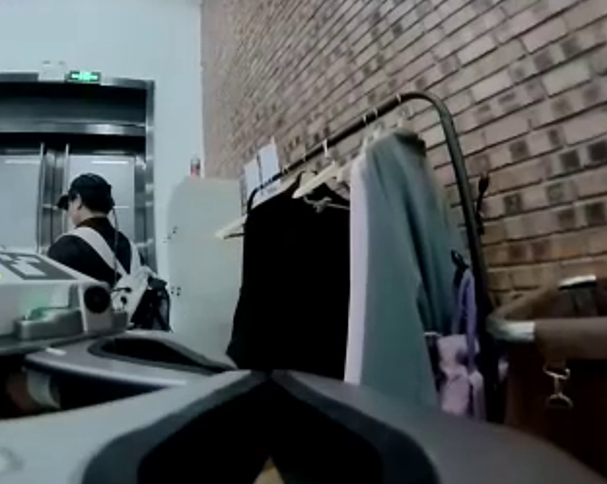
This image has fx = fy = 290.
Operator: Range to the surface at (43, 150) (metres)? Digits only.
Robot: 2.2
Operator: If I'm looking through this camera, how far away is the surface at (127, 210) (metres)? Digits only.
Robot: 2.5
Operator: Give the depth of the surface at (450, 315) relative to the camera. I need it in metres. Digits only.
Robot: 0.6
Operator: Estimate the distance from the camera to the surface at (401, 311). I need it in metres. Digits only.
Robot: 0.4
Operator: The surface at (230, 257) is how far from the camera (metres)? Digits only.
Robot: 2.0
